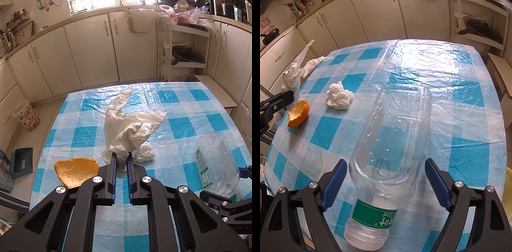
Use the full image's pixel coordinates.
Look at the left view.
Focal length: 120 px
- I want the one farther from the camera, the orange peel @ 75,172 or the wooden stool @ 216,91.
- The wooden stool
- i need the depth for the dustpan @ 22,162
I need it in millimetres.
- 654 millimetres
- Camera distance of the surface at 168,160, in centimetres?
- 20.1 centimetres
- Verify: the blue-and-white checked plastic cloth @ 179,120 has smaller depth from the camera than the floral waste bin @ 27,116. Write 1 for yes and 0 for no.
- 1
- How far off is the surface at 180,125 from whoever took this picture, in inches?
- 9.8 inches
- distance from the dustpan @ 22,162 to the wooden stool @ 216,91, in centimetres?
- 151.6 centimetres
